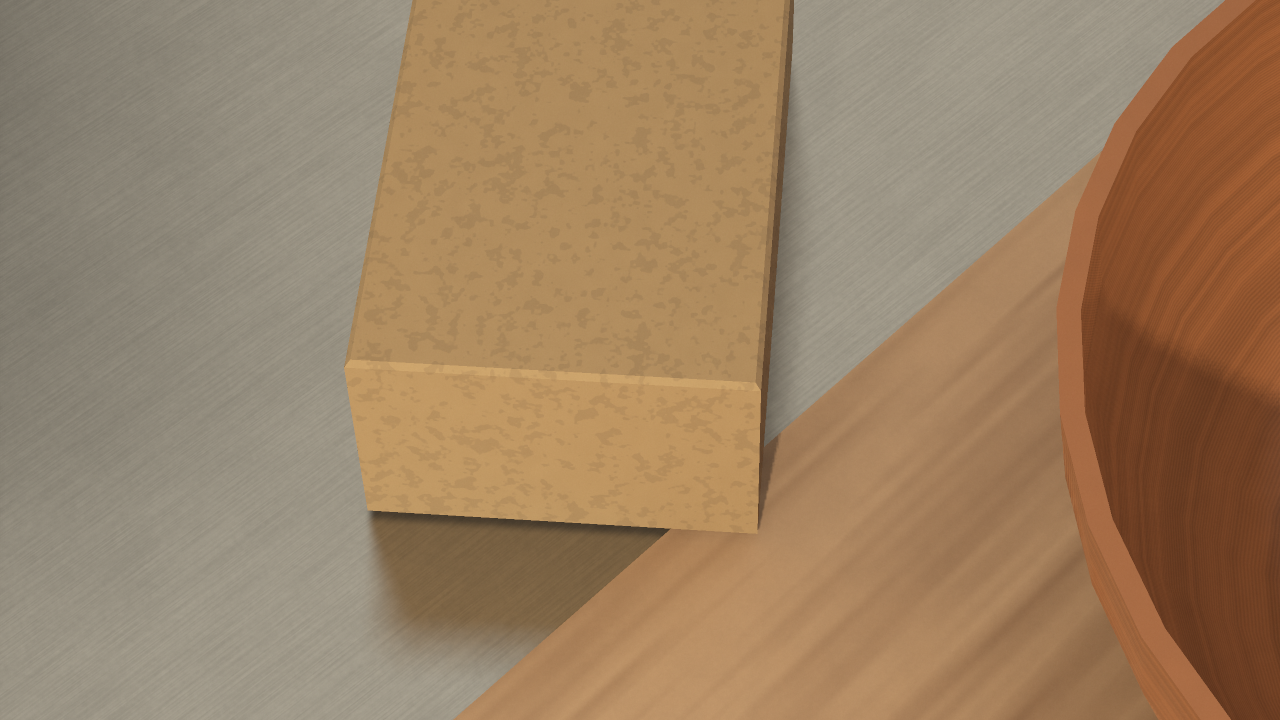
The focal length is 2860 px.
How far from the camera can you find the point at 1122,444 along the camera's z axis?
0.373 m

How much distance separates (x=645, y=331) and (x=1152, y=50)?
4.87 inches

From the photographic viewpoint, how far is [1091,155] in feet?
1.487

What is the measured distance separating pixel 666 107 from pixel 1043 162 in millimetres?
72

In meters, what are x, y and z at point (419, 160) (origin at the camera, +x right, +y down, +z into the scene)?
(-0.031, -0.028, 0.407)

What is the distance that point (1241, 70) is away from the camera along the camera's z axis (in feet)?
1.278

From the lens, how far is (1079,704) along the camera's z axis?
392 mm

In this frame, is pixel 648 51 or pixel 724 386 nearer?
pixel 724 386

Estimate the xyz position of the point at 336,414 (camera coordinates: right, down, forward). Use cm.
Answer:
(-4.5, 0.8, 42.5)

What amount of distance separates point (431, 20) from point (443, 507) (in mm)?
73

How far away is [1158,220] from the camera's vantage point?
0.384 metres

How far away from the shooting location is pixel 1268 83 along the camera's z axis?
0.396 m

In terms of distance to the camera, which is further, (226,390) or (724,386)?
(226,390)

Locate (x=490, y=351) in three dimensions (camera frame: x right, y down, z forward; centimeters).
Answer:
(-2.0, -0.1, 38.6)

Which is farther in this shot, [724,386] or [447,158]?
[447,158]

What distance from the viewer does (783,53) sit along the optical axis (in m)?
0.419

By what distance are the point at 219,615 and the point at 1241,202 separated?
15.5cm

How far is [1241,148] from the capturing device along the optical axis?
396 millimetres

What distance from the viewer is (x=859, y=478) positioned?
1.363 ft

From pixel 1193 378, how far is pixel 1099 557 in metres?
0.068
